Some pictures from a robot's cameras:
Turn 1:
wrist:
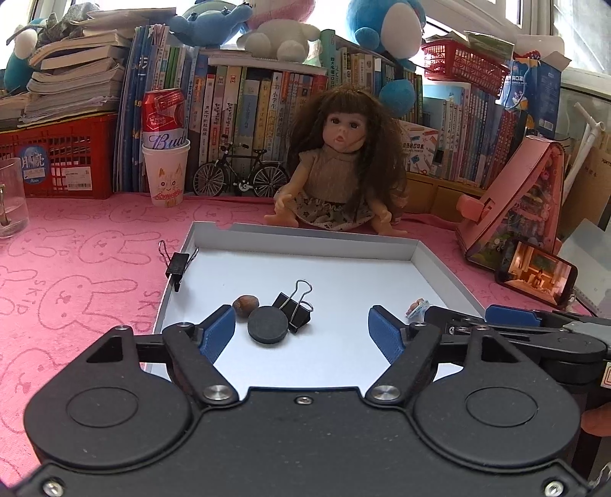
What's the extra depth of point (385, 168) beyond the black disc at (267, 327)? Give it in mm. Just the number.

191

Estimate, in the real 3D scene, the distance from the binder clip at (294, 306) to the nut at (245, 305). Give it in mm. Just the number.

42

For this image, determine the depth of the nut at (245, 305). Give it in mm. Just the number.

232

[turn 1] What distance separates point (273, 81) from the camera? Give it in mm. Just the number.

445

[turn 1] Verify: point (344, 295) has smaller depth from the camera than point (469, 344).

No

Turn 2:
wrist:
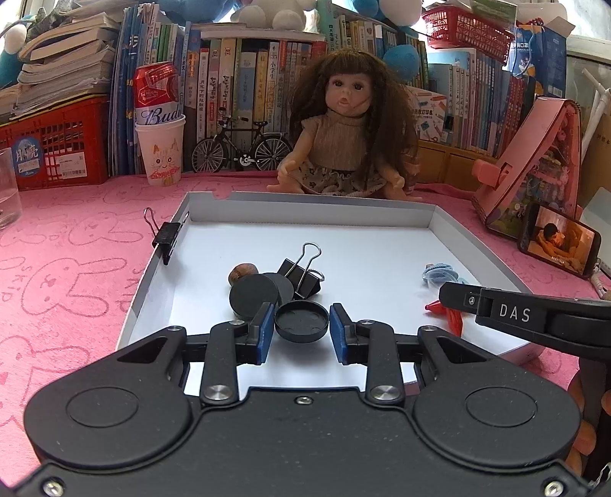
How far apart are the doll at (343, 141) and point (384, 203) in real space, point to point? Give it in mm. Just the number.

122

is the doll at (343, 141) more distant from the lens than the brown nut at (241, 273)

Yes

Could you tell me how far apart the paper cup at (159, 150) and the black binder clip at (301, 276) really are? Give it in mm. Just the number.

290

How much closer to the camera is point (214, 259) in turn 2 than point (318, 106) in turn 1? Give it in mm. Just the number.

153

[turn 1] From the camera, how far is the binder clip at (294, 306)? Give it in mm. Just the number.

243

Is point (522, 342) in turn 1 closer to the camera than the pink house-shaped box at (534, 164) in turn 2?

Yes

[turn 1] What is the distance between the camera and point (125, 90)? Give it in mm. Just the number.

357

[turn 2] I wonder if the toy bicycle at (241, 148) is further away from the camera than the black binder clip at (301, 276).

Yes

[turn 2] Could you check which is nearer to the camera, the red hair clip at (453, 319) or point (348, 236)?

red hair clip at (453, 319)

